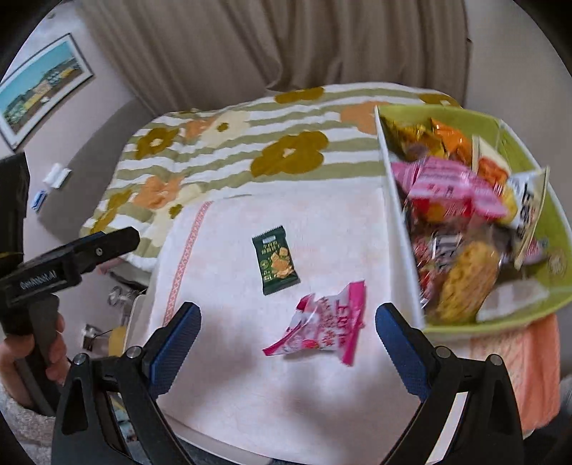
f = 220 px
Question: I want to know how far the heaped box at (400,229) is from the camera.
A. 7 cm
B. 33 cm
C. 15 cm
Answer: C

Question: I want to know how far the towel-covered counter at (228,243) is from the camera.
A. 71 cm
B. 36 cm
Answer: B

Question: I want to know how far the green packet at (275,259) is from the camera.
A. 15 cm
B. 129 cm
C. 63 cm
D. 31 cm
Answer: D

